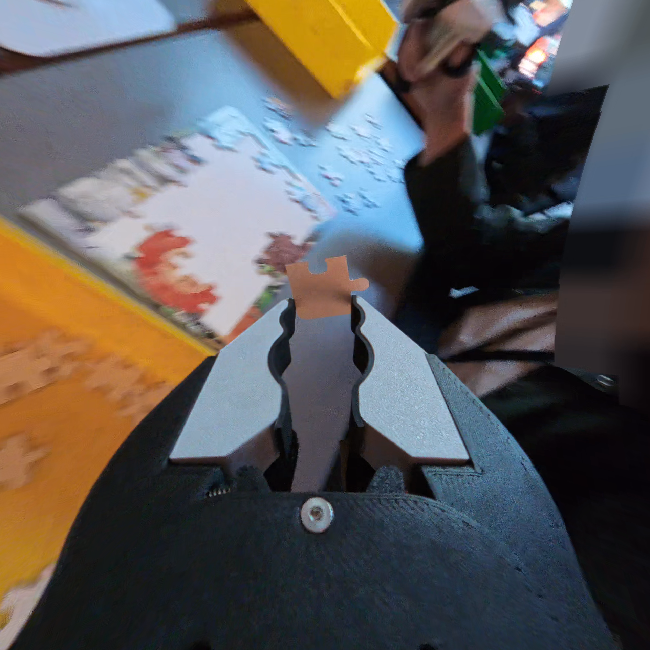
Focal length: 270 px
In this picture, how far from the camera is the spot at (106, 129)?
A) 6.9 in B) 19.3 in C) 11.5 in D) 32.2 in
C)
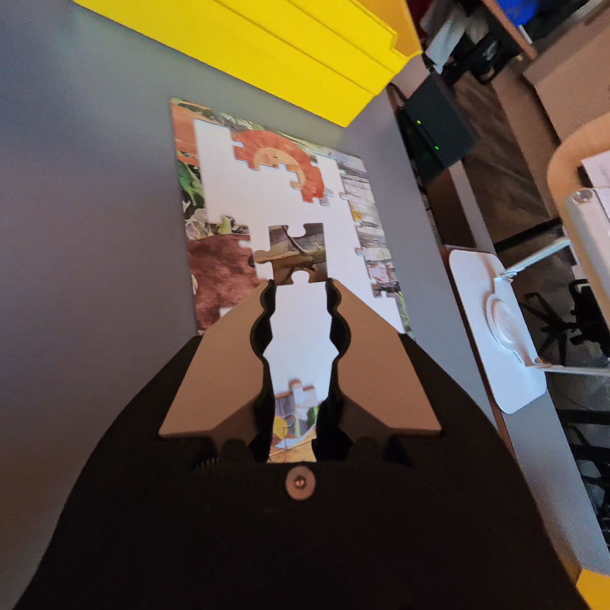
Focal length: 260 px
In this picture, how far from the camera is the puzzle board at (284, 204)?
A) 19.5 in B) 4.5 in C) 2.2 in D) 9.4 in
D)
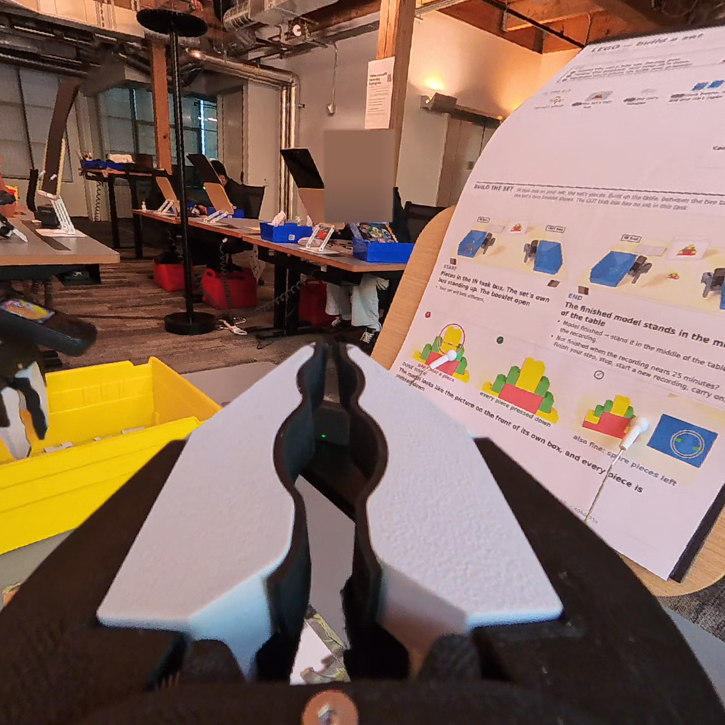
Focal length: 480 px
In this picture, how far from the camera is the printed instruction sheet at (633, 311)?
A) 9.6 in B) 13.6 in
B)
